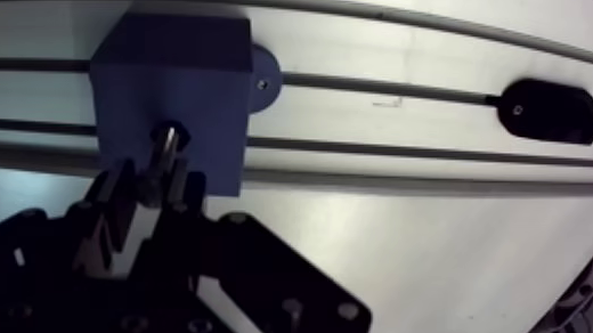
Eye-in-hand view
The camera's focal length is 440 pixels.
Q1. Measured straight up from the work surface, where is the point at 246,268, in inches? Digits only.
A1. 6.6

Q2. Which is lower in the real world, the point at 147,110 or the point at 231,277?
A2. point at 147,110

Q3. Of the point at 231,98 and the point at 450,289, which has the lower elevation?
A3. point at 450,289

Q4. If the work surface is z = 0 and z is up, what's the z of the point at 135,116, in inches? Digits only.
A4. 2.7

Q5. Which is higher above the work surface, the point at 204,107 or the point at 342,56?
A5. point at 204,107

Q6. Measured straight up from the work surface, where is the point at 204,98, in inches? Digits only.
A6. 2.7

